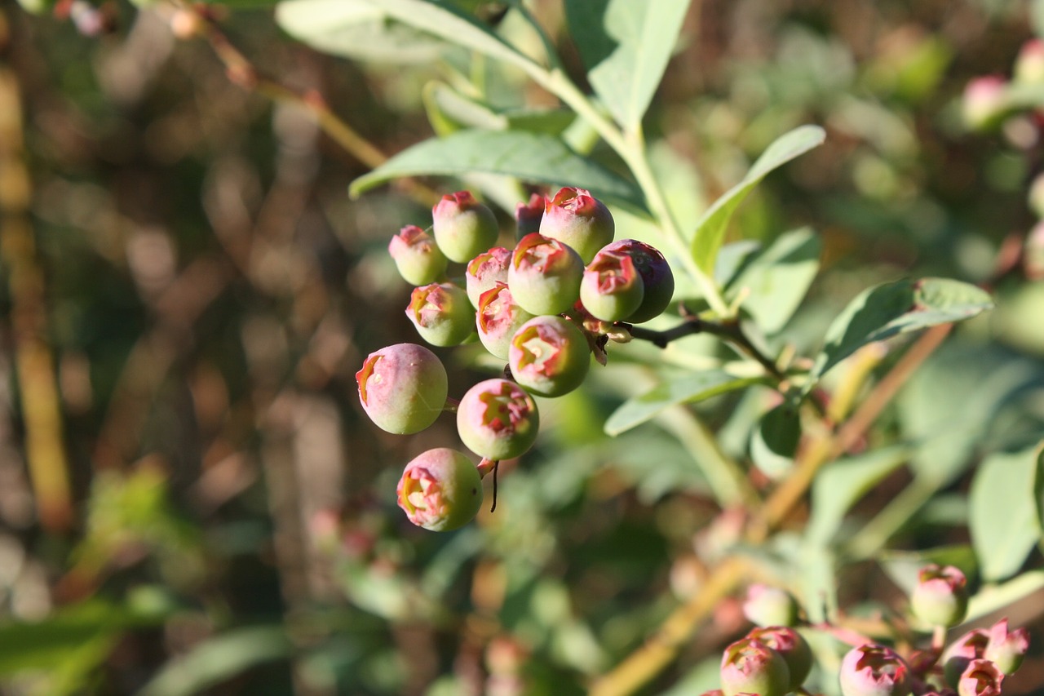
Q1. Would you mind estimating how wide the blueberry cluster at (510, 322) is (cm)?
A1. 2.6

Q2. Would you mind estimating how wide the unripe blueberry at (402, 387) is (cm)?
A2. 1.0

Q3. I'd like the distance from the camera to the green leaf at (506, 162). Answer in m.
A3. 0.183

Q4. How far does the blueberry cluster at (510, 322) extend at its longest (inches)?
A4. 1.6

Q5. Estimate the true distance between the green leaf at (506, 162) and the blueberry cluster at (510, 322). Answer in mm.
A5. 31

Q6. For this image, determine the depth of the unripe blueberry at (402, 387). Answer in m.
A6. 0.162

